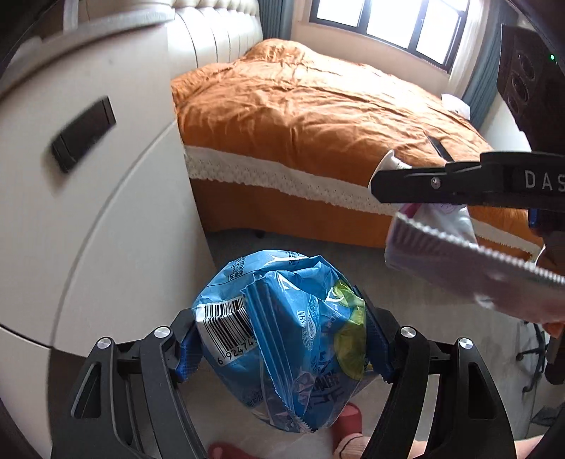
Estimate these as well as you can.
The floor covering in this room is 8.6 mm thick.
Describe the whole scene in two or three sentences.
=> A black gripper holds a crumpled, shiny blue packet in a bedroom with a bed under an orange cover. A white cabinet stands on the left, and another black device reaches in from the right. Someone's feet in red footwear show at the bottom.
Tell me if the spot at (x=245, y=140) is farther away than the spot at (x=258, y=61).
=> No
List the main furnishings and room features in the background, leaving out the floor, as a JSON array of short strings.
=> ["bed", "white cabinet", "window", "curtains"]
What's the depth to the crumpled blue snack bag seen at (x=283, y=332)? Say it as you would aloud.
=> Seven centimetres
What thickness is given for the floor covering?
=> 8.6 mm
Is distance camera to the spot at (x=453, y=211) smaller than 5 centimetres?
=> No
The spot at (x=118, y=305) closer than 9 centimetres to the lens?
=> No
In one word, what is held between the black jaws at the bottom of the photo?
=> Bag
